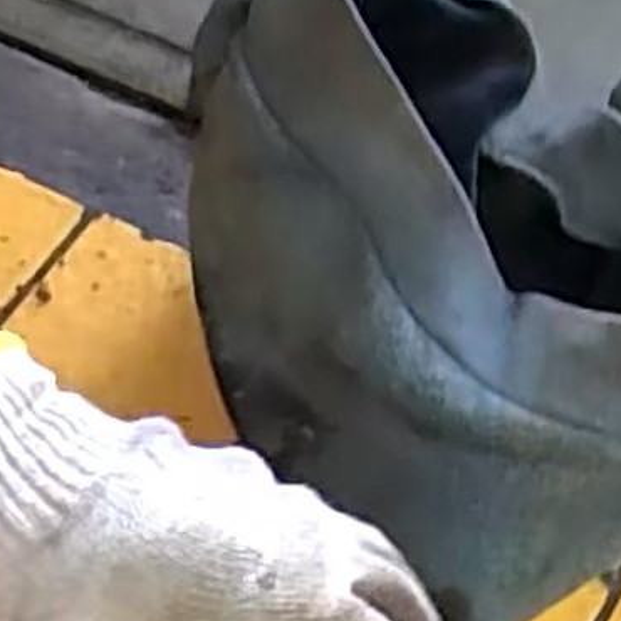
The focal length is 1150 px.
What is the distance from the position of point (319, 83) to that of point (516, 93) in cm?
8.2

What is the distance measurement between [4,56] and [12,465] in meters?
0.418

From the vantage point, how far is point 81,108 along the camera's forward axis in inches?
25.73

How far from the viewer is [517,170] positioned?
0.461 meters

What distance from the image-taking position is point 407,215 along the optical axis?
0.453 metres

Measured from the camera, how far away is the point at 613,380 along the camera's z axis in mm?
410

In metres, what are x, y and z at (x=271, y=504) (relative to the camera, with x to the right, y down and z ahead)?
(-0.011, 0.059, 0.349)

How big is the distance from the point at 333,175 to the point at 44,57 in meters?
0.302

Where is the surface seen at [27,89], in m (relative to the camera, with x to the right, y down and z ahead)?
(-0.151, -0.119, 0.661)

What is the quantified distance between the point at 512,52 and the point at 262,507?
217 mm

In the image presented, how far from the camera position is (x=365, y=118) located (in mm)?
436

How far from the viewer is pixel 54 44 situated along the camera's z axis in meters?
0.698

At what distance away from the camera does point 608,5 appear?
2.163 feet

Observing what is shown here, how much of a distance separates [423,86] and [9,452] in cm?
22.2

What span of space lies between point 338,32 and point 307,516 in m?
0.182

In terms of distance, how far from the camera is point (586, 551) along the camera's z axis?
0.416 meters

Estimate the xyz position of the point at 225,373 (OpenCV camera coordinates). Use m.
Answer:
(-0.033, 0.025, 0.465)

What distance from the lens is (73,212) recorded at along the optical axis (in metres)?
0.590
